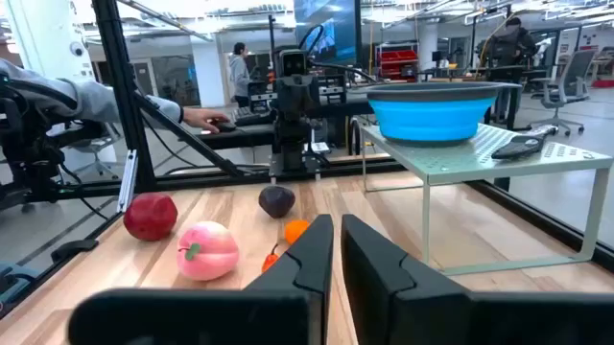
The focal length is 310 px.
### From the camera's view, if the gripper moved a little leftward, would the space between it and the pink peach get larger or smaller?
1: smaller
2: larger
1

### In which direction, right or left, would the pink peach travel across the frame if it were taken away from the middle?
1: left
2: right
1

